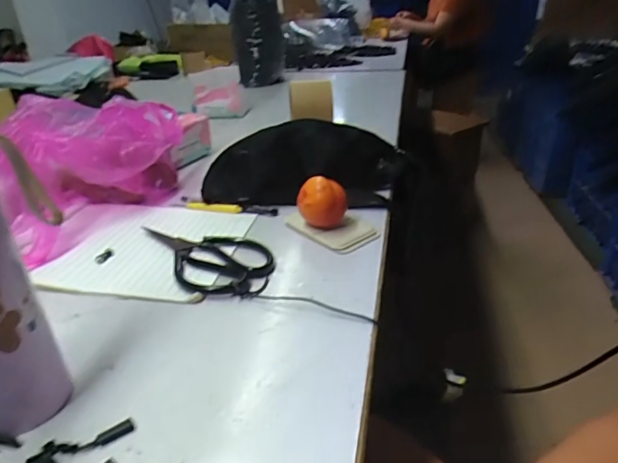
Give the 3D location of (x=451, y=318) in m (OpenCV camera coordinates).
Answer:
(0.639, 0.391, 2.010)

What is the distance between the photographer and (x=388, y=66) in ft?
5.30

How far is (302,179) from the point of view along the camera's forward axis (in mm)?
600

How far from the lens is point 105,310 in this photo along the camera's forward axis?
422 millimetres

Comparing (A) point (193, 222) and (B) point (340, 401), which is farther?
(A) point (193, 222)

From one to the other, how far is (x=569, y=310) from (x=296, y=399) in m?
2.07

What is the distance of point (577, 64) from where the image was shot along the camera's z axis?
244.8 centimetres

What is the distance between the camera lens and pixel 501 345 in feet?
6.65

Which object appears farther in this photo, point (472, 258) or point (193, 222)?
point (472, 258)

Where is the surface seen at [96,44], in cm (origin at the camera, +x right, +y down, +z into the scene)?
(-91.2, -80.3, 191.7)

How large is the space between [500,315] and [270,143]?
176.9cm

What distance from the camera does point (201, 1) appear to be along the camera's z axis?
1768 mm

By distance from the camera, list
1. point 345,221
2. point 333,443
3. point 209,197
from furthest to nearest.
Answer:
1. point 209,197
2. point 345,221
3. point 333,443

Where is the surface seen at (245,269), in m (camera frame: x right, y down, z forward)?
(-0.065, 0.039, 0.456)

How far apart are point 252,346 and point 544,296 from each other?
2000 millimetres

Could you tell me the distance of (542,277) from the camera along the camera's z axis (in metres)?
2.02

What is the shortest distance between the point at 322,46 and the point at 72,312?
1.82 m

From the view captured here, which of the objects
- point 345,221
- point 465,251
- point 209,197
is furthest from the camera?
point 465,251

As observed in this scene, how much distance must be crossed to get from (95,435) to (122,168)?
0.35 m

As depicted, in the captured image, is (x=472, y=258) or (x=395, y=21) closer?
(x=472, y=258)

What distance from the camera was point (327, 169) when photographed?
65.0 centimetres

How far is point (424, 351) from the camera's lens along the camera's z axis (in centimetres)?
197.7

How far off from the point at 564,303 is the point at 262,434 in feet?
6.84
